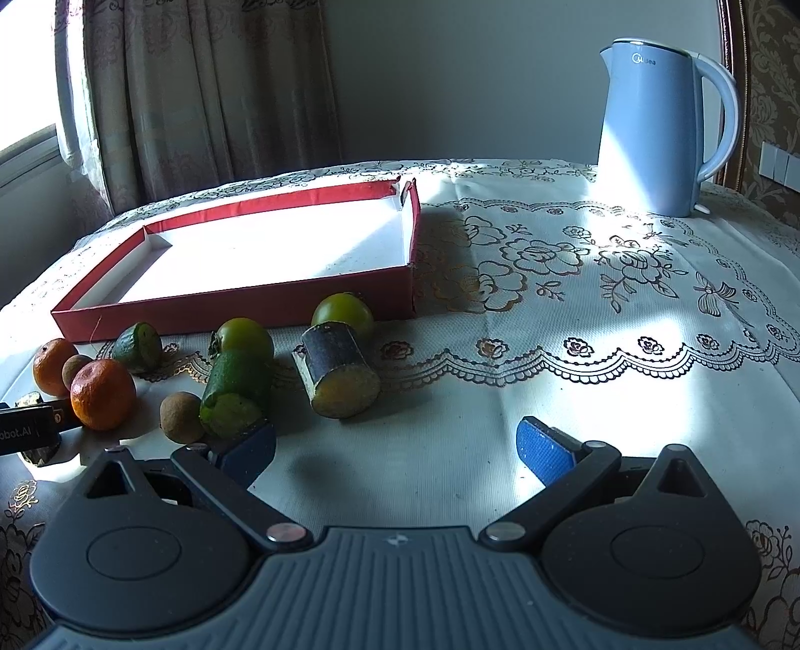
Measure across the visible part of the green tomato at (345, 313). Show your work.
True size ~ 3.2 cm
Edge pixels: (317, 306), (373, 321)
Size in the image = sqrt((373 - 317)**2 + (321 - 306)**2) = 58 px
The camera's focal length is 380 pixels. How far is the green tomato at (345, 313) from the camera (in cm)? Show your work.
Distance = focal length * true size / size in the image = 380 * 3.2 / 58 = 21.0 cm
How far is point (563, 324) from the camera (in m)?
0.216
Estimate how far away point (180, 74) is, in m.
0.640
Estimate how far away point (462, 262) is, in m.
0.287
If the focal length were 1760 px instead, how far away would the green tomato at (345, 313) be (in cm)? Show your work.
Distance = focal length * true size / size in the image = 1760 * 3.2 / 58 = 97.1 cm
